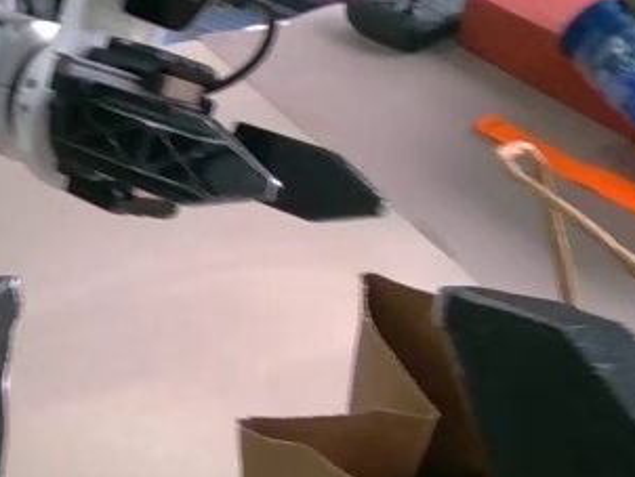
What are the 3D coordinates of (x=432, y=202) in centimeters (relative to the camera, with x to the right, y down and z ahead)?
(7.1, -2.3, 54.5)

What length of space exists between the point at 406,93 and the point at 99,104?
0.410m

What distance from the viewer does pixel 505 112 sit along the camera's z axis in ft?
2.163

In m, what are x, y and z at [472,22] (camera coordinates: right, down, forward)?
(0.133, -0.190, 0.754)

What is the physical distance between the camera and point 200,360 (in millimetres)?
419

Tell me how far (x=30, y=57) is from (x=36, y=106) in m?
0.028

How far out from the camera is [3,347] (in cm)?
9.0

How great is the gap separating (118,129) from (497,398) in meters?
0.236

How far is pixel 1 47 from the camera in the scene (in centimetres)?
33.1

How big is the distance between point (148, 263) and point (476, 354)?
1.294ft

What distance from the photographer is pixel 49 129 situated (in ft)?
1.037

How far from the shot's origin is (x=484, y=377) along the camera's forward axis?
0.330ft

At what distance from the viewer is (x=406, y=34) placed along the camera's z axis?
2.469 ft

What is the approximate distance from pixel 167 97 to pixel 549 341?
25.0 centimetres

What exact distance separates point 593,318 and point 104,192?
0.264 metres

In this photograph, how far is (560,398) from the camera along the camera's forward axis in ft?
0.276

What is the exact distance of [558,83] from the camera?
2.230 feet

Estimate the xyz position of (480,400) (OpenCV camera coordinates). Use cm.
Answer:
(1.8, 1.9, 10.1)
